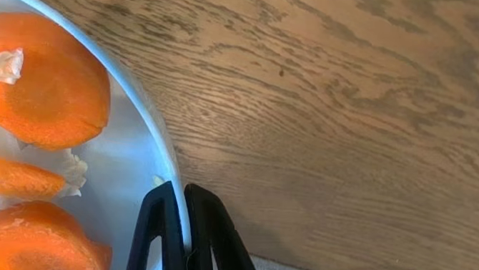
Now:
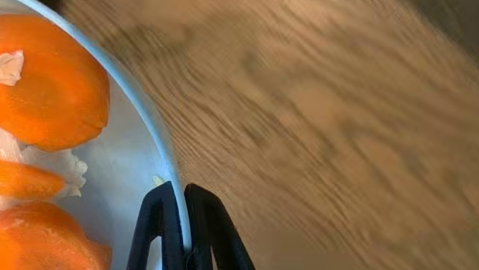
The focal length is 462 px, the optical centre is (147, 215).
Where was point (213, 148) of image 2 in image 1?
[143, 52]
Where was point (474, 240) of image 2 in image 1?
[466, 69]
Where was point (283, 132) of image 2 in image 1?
[210, 8]
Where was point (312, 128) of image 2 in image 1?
out of view
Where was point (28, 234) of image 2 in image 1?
moved
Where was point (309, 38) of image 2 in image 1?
out of view
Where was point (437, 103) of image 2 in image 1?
out of view
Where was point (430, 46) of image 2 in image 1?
out of view
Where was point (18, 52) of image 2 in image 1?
moved
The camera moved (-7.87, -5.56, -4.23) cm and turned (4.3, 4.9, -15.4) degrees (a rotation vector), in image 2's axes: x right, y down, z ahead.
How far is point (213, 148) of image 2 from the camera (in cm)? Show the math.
Match in image 1: (143, 52)
Lens distortion: small
With the camera's turn undone = (143, 52) rotated by (-4.3, -4.9, 15.4) degrees = (142, 89)
Shift in x = 142 - 213 = -71 px
Pixels from centre = 142 - 147 = -5 px
Depth = (focal length × move right - pixels from centre × move ahead) / shift = (462 × (-7.87) - (-5) × (-4.23)) / (-71) = (-3635.94 - 21.15) / (-71) = -3657.09 / (-71) = 51.5 cm
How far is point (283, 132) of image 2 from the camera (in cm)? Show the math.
Match in image 1: (210, 8)
Lens distortion: small
With the camera's turn undone = (210, 8) rotated by (-4.3, -4.9, 15.4) degrees = (215, 68)
Shift in x = 215 - 283 = -68 px
Pixels from centre = 215 - 147 = 68 px
Depth = (focal length × move right - pixels from centre × move ahead) / shift = (462 × (-7.87) - 68 × (-4.23)) / (-68) = (-3635.94 - (-287.64)) / (-68) = -3348.3 / (-68) = 49.2 cm
